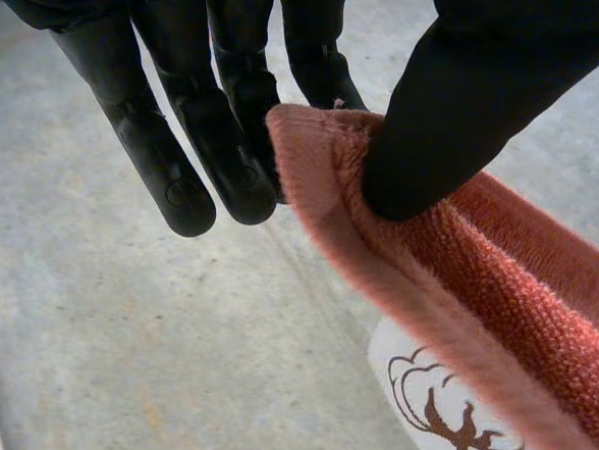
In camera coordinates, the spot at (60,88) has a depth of 957mm.
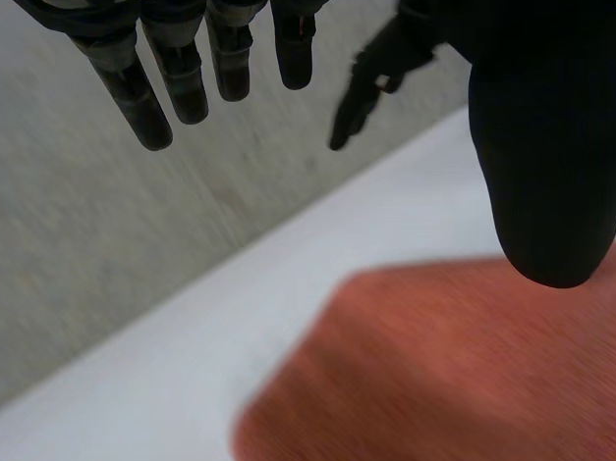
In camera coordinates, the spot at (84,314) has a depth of 626mm.
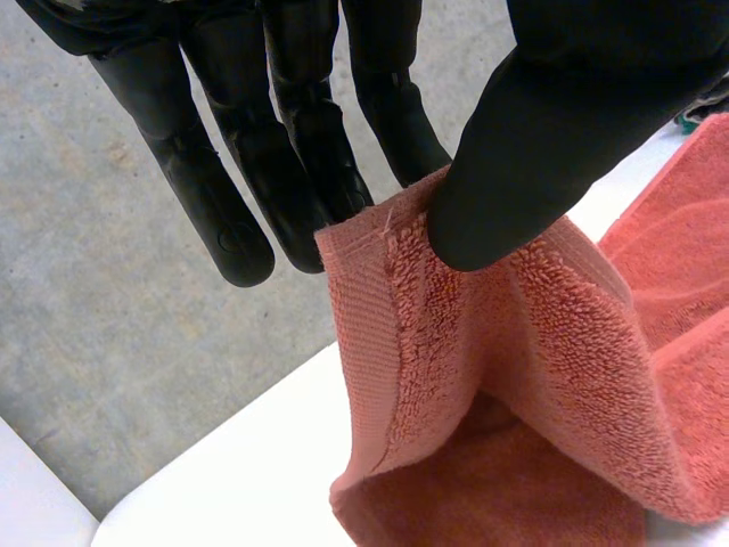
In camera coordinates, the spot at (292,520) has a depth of 379mm.
